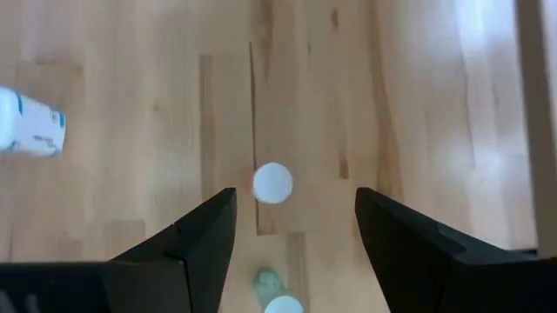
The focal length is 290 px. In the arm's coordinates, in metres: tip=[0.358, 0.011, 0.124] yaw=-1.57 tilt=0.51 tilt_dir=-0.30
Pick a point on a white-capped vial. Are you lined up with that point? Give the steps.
White-capped vial: at (273, 183)
Going straight down, the gripper lands at: (274, 199)
Error right in the picture ≈ -0.001 m
Error up in the picture ≈ 0.010 m
Picture right, in the arm's axes = (cos(yaw), sin(yaw)) = (cos(-1.57), sin(-1.57)) = (0.001, -1.000)
Picture up, in the arm's axes = (-sin(yaw), cos(yaw)) = (1.000, 0.001)
Move = error right · picture right + error up · picture up = -0.001 · (0.001, -1.000) + 0.010 · (1.000, 0.001) = (0.010, 0.001) m
Goal = tip + move = (0.358, 0.011) + (0.010, 0.001) = (0.368, 0.012) m
Distance to move = √(0.010² + 0.001²) = 0.010 m
Lined up (within 0.02 m)? 0.010 < 0.02, so yes
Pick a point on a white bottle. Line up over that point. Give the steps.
White bottle: at (31, 124)
Going straight down, the gripper lands at: (274, 199)
Error right in the picture ≈ -0.150 m
Error up in the picture ≈ 0.045 m
Picture right, in the arm's axes = (cos(yaw), sin(yaw)) = (cos(-1.57), sin(-1.57)) = (0.001, -1.000)
Picture up, in the arm's axes = (-sin(yaw), cos(yaw)) = (1.000, 0.001)
Move = error right · picture right + error up · picture up = -0.150 · (0.001, -1.000) + 0.045 · (1.000, 0.001) = (0.045, 0.150) m
Goal = tip + move = (0.358, 0.011) + (0.045, 0.150) = (0.403, 0.161) m
Distance to move = √(0.045² + 0.150²) = 0.157 m
Already lined up (within 0.02 m)? 0.157 ≥ 0.02, so no
